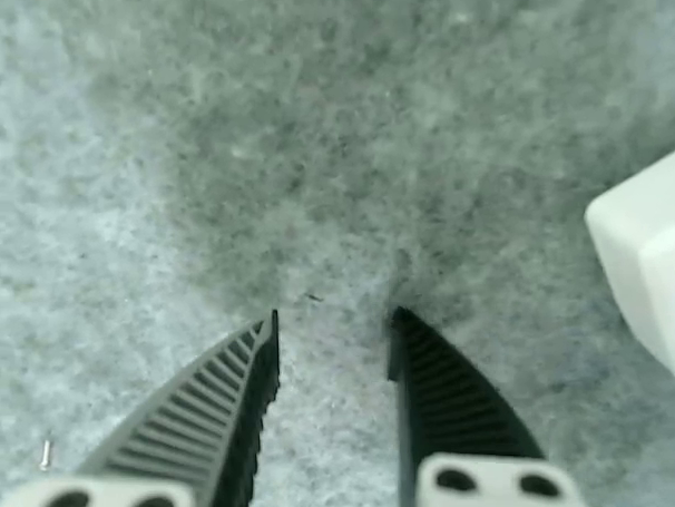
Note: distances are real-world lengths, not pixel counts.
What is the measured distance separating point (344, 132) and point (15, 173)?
6.9 cm

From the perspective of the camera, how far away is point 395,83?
101mm

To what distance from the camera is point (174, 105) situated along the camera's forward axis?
0.329ft

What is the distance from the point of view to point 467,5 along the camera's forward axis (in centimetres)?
9.6

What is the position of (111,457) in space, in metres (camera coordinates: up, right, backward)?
(-0.031, -0.035, -0.078)

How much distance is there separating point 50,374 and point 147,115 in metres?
0.072

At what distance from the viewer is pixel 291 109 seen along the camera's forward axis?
10.2cm

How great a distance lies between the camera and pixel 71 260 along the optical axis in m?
0.113

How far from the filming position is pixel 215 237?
113mm

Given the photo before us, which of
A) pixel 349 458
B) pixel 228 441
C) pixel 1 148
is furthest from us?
pixel 349 458

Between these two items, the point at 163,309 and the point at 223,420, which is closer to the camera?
the point at 223,420

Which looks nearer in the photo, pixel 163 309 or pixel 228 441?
pixel 228 441

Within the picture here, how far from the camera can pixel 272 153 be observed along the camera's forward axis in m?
0.106

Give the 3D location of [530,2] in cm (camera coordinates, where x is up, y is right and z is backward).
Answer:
(4.8, 3.7, -9.6)

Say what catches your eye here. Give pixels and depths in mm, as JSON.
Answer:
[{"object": "white outlet socket", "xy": [651, 265], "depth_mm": 95}]

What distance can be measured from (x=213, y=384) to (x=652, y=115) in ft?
0.345

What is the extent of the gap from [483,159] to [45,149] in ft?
0.300

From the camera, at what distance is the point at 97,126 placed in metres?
0.101
